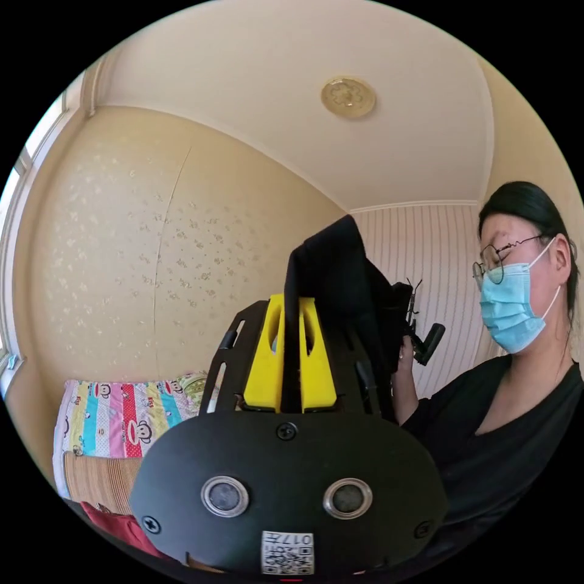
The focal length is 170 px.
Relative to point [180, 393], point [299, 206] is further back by 1.03 m.
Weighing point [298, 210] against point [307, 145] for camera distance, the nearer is point [307, 145].
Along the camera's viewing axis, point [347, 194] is 2.67 m out.
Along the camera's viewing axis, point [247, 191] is 1.70 m out.
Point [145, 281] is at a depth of 1.15 m.
